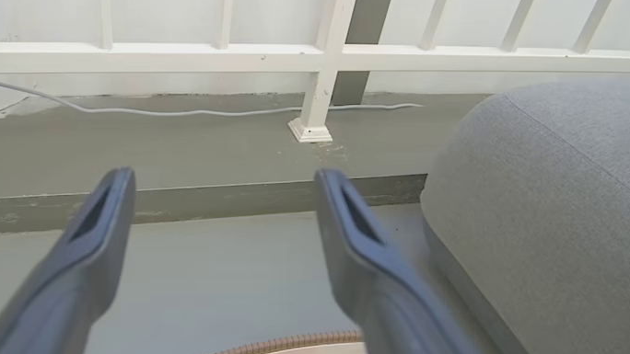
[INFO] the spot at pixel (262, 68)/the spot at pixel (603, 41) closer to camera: spot at pixel (262, 68)
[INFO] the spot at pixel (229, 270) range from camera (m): 0.697
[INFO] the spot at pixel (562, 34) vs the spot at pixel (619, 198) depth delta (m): 0.658
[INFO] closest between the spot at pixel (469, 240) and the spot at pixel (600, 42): spot at pixel (469, 240)
